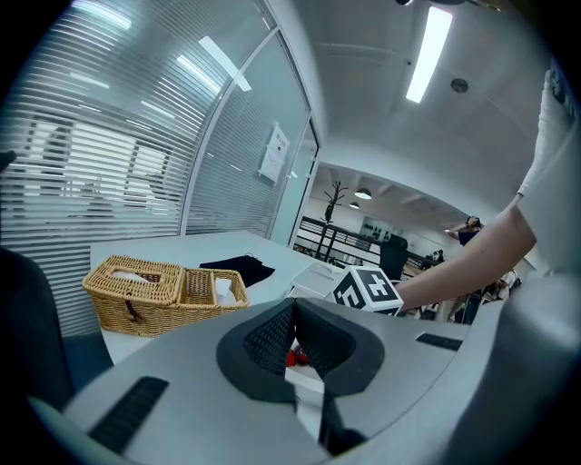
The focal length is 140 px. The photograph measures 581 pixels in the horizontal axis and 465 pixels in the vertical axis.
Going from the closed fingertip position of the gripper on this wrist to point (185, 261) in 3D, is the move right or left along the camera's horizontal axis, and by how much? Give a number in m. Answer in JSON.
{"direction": "left", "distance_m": 0.391}

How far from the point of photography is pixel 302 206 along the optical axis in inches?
94.76

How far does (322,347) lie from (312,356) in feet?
0.056

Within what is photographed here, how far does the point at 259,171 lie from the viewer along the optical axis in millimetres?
1014

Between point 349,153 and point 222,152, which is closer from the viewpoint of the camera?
point 222,152

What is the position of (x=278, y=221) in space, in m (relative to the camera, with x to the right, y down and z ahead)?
(-0.167, -0.134, 1.698)

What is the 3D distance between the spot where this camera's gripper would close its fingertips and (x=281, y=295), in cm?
35.9

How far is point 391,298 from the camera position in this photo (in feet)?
0.456

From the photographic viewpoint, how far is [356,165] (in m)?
2.200

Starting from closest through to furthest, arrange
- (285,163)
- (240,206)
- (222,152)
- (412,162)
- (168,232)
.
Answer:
(168,232), (222,152), (240,206), (285,163), (412,162)

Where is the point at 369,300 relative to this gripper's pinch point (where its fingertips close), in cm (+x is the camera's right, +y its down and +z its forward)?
(7.7, 2.2, 2.0)

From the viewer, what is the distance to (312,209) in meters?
4.017

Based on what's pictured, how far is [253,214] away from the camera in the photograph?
46.08 inches

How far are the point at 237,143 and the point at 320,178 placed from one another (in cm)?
353.8

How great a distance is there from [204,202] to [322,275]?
71.3 cm

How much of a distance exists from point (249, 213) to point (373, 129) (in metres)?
2.807

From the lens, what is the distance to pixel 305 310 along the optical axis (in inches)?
3.40

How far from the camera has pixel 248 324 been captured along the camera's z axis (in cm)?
6.1

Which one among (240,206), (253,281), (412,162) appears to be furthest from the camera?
(412,162)

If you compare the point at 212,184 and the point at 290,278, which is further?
the point at 212,184

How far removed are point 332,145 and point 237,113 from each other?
87.18 inches

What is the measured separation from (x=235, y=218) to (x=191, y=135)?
2.002 feet

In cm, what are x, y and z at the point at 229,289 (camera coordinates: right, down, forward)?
(-14.9, 13.7, 29.7)

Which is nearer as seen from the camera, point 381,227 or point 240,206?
point 240,206

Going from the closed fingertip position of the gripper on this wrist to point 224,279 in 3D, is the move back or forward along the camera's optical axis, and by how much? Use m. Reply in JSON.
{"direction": "forward", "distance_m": 0.195}

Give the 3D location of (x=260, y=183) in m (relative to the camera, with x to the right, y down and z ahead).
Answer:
(-0.259, -0.407, 1.111)

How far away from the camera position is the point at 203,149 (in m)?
0.545
